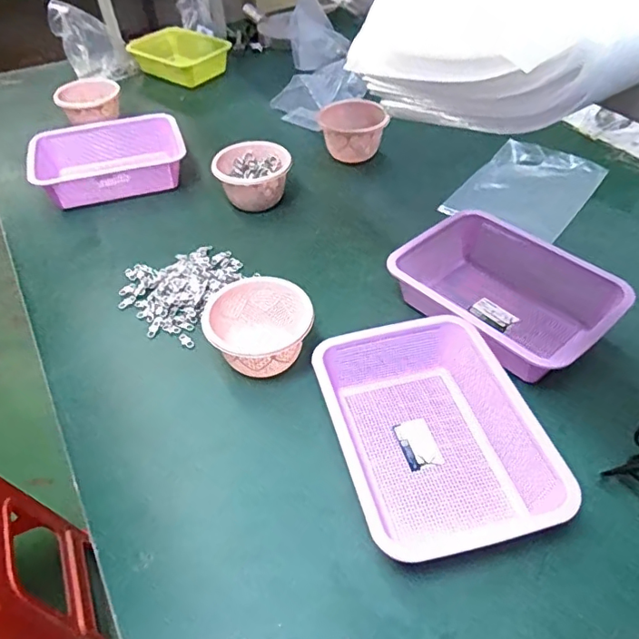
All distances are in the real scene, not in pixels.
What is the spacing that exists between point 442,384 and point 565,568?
10.26 inches

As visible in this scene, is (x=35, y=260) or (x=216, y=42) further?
(x=216, y=42)

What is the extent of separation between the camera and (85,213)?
0.985 meters

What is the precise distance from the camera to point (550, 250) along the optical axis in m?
0.802

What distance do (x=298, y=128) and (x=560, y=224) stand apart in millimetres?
615

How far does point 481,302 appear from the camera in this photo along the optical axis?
821 millimetres

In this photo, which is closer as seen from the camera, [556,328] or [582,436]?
[582,436]

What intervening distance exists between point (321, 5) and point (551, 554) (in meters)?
1.309

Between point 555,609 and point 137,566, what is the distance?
43.6 centimetres

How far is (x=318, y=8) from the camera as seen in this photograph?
1330 mm

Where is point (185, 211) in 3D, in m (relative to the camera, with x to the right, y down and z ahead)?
(-0.255, -0.204, 1.008)

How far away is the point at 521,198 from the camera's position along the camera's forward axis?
101.4 centimetres

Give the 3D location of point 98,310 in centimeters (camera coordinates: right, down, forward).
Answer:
(-34.8, -1.3, 82.5)

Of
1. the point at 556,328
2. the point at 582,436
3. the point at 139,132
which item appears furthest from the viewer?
the point at 139,132

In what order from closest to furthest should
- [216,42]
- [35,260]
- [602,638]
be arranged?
[602,638] < [35,260] < [216,42]

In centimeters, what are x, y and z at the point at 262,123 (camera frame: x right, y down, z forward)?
(-12.8, -43.7, 120.7)

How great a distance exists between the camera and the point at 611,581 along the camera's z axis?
1.758ft

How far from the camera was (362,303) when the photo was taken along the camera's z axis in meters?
0.849

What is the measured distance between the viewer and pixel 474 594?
1.712ft

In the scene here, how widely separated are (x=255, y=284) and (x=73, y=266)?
1.202 ft

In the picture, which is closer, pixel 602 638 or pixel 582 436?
pixel 602 638

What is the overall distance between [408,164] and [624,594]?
0.835 m

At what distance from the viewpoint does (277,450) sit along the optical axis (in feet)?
2.137
